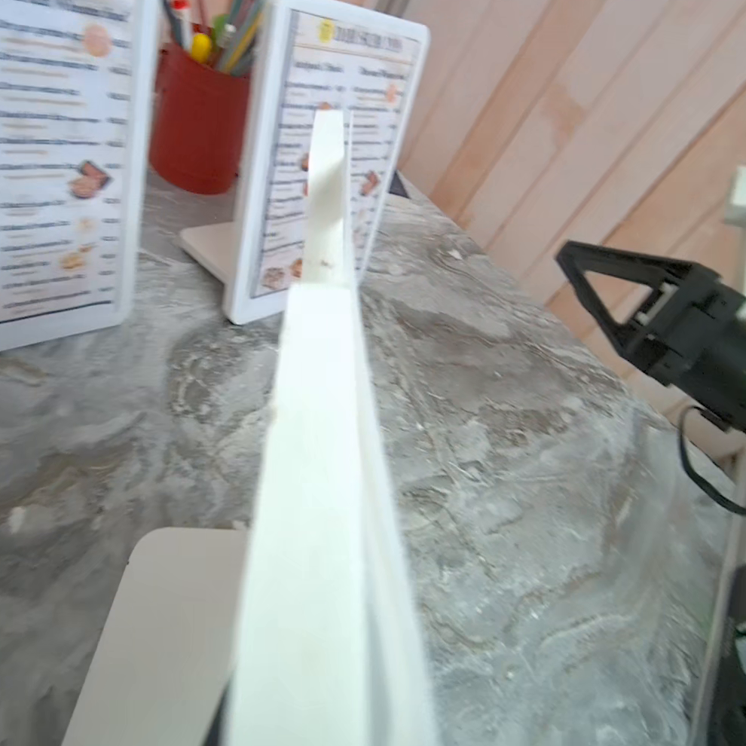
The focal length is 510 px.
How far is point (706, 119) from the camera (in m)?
0.580
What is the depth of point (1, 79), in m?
0.233
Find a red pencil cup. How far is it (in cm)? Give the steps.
Pixel: (198, 133)
Edges: (190, 191), (205, 66)
Apparent size = √((205 - 190)² + (191 - 66)²) = 126 px
True size ≈ 10.9 cm
Depth = focal length × true size / apparent size = 510 × 10.9 / 126 = 44.1 cm
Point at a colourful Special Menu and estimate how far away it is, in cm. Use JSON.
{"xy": [353, 65], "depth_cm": 36.0}
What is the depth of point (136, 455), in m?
0.300
